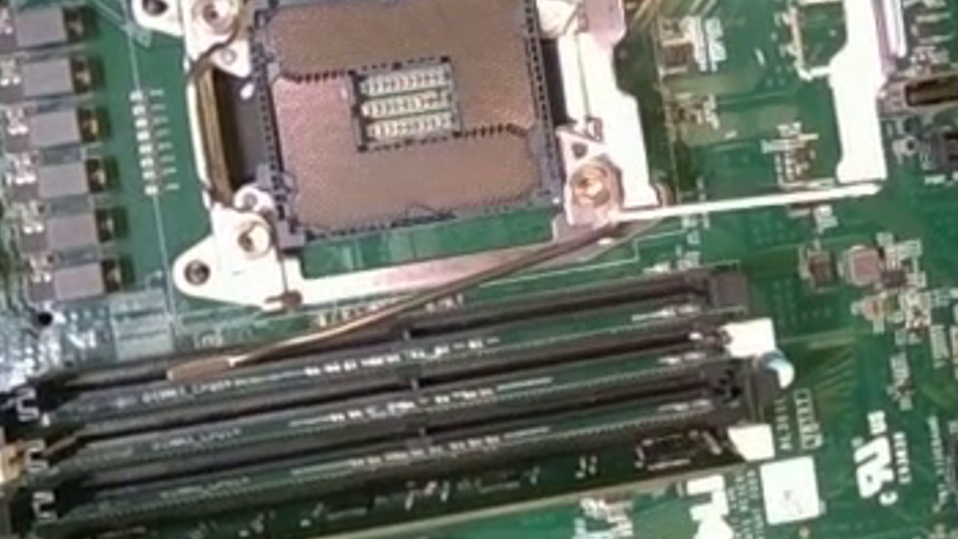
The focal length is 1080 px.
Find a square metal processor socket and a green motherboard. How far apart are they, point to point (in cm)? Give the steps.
Square metal processor socket: at (406, 94), depth: about 22.7 cm
Green motherboard: at (699, 160), depth: about 23.5 cm
Offset across the image: about 6.4 cm
Depth offset = 23.5 - 22.7 = 0.8 cm
Distance = sqrt(offset across the image^2 + depth offset^2) = sqrt(6.4^2 + 0.8^2) = 6.4 cm
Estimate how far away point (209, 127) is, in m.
0.221
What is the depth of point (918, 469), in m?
0.238
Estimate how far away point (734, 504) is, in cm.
23.5
